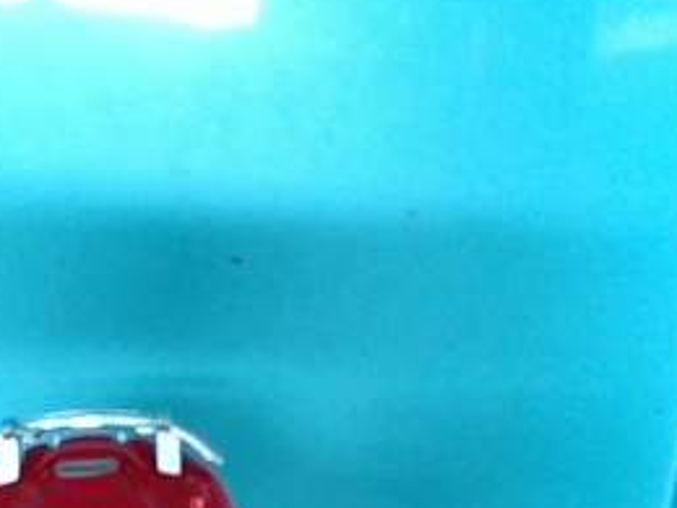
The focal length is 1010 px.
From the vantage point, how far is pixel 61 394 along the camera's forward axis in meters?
0.215

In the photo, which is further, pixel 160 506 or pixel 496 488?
pixel 496 488

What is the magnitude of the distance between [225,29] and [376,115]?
0.120 ft

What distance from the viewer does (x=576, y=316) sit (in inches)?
9.44

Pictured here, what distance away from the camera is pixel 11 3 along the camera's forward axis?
20.1 cm

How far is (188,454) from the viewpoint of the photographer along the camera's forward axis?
0.169m

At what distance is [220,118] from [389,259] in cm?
4.8

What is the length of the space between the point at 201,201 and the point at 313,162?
0.99 inches

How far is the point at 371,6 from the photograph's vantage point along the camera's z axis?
21.8cm

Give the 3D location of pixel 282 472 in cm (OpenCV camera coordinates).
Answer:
(-1.3, 5.0, 22.9)

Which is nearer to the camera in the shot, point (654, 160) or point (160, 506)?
point (160, 506)

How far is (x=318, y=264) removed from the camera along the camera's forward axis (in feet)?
0.737

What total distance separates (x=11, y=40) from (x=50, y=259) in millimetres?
45

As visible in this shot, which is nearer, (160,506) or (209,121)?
(160,506)

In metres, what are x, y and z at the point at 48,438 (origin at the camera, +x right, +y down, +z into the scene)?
(-0.049, 0.031, 0.163)

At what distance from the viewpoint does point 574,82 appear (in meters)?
0.231

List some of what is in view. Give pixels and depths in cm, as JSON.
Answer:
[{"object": "box floor", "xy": [378, 352], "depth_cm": 23.1}]

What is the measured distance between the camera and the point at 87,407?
0.217m
